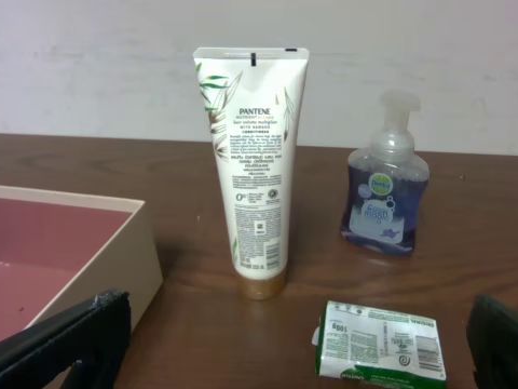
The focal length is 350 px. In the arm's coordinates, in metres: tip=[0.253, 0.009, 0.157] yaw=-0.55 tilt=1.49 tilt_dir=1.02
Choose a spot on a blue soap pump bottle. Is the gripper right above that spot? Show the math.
Blue soap pump bottle: pixel (386, 177)
Where the gripper would land: below the picture
Error right in the picture ≈ 0.083 m
Error up in the picture ≈ 0.229 m
Picture right, in the arm's axes = (cos(yaw), sin(yaw)) = (cos(-0.55), sin(-0.55)) = (0.853, -0.523)
Picture up, in the arm's axes = (-sin(yaw), cos(yaw)) = (0.523, 0.853)
Move = error right × picture right + error up × picture up = 0.083 × (0.853, -0.523) + 0.229 × (0.523, 0.853) = (0.191, 0.152) m
Goal = tip + move = (0.253, 0.009) + (0.191, 0.152) = (0.444, 0.161) m
Distance to move = √(0.191² + 0.152²) = 0.244 m
Lined up (within 0.02 m)? 0.244 ≥ 0.02, so no
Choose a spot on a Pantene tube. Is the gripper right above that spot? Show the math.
Pantene tube: pixel (255, 162)
Where the gripper would land: below the picture
Error right in the picture ≈ -0.030 m
Error up in the picture ≈ 0.166 m
Picture right, in the arm's axes = (cos(yaw), sin(yaw)) = (cos(-0.55), sin(-0.55)) = (0.853, -0.523)
Picture up, in the arm's axes = (-sin(yaw), cos(yaw)) = (0.523, 0.853)
Move = error right × picture right + error up × picture up = -0.030 × (0.853, -0.523) + 0.166 × (0.523, 0.853) = (0.061, 0.157) m
Goal = tip + move = (0.253, 0.009) + (0.061, 0.157) = (0.314, 0.166) m
Distance to move = √(0.061² + 0.157²) = 0.168 m
Lined up (within 0.02 m)? 0.168 ≥ 0.02, so no
